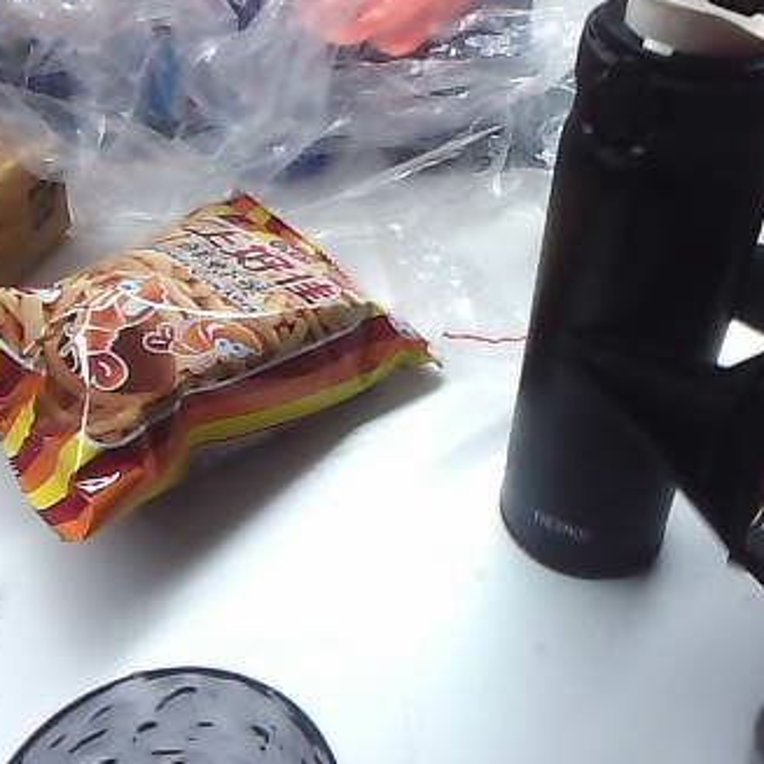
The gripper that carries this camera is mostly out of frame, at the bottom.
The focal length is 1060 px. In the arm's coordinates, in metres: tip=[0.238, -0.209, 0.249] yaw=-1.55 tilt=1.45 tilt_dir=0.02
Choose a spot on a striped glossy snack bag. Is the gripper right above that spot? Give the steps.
Striped glossy snack bag: pixel (169, 346)
Spot straight below the gripper: below the picture
Offset right in the picture: about -0.084 m
Offset up in the picture: about 0.245 m
Picture right, in the arm's axes = (cos(yaw), sin(yaw)) = (cos(-1.55), sin(-1.55)) = (0.021, -1.000)
Picture up, in the arm's axes = (-sin(yaw), cos(yaw)) = (1.000, 0.021)
Move = offset right * picture right + offset up * picture up = -0.084 * (0.021, -1.000) + 0.245 * (1.000, 0.021) = (0.243, 0.089) m
Target = tip + move = (0.238, -0.209) + (0.243, 0.089) = (0.481, -0.120) m
Length of the move = sqrt(0.243^2 + 0.089^2) = 0.259 m
Lined up (within 0.02 m)? 0.259 >= 0.02, so no
